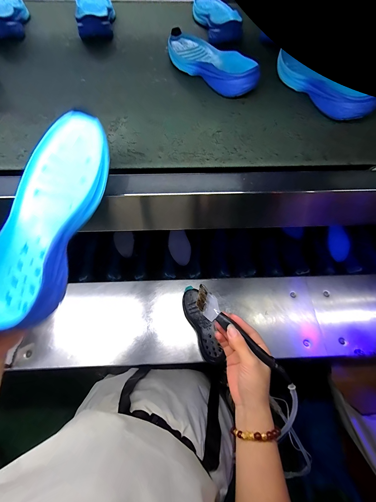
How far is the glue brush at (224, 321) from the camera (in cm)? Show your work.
Opposite edges: (198, 290), (289, 385)
Actual span across the line of sight: about 19.6 cm
Apparent span = sqrt((289 - 198)^2 + (385 - 290)^2) = 132 px
Focal length: about 210 px
Depth = focal length * actual span / apparent span = 210 * 19.6 / 132 = 31.2 cm
